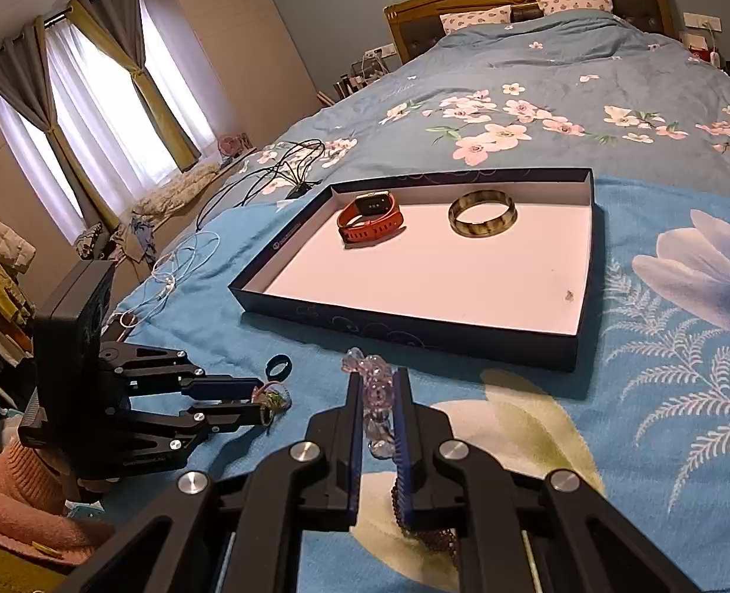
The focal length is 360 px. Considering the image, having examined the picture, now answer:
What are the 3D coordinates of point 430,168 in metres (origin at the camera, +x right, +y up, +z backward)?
(0.107, 0.210, -0.561)

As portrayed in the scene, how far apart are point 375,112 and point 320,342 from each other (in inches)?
40.00

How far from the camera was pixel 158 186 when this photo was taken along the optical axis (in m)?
2.179

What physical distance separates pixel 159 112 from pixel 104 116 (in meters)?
0.434

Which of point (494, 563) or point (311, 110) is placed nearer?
point (494, 563)

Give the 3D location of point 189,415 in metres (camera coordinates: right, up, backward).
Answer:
(-0.113, -0.076, -0.204)

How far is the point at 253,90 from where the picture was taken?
7.727ft

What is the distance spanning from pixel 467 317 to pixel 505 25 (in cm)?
198.7

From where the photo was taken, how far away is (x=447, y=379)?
0.678 ft

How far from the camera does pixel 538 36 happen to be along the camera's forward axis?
1.256 meters

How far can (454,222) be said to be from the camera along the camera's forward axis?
0.306m

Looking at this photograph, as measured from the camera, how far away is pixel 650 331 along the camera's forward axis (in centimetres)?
16.5

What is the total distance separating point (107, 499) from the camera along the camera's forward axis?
224 millimetres

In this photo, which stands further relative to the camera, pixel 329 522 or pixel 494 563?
pixel 329 522

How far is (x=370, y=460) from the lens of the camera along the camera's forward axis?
0.187m

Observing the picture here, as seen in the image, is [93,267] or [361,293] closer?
[93,267]

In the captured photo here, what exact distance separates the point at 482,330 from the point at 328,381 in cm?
11.0
